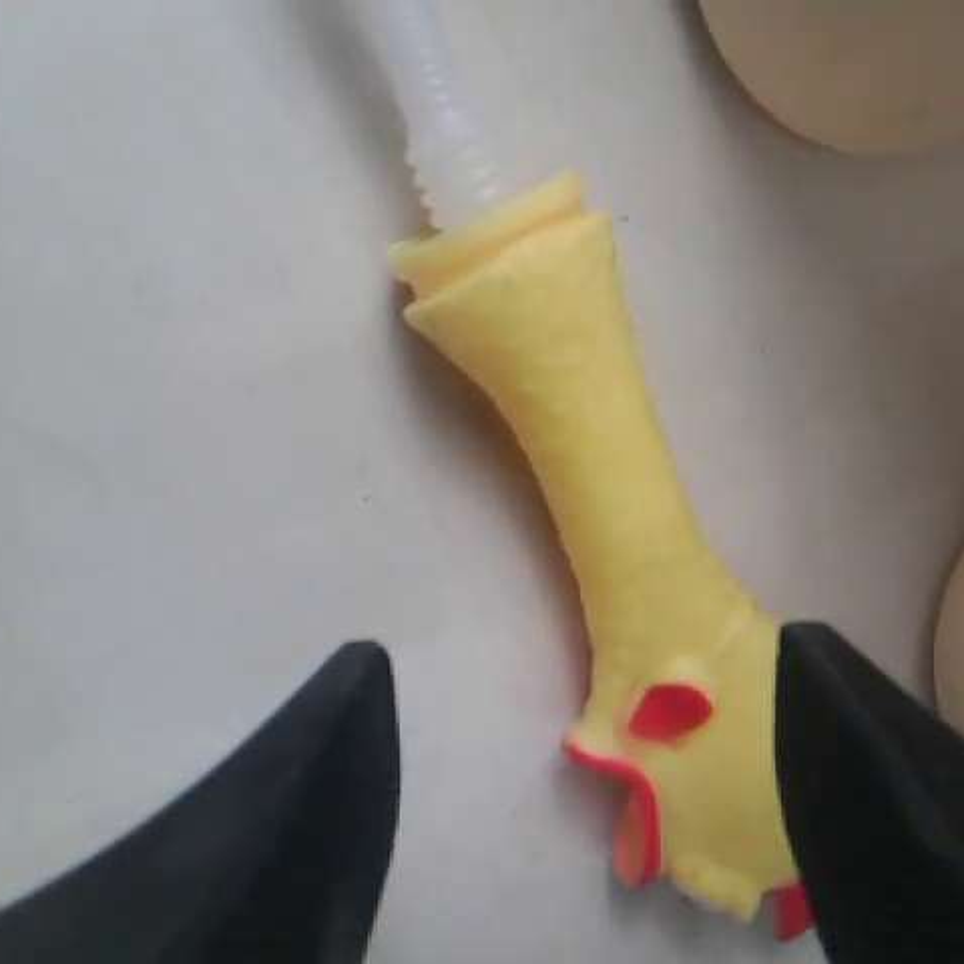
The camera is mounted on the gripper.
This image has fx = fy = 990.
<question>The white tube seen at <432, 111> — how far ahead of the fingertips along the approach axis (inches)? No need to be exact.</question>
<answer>About 3 in.</answer>
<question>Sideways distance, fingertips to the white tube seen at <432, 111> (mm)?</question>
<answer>Looks like 25 mm to the left.</answer>
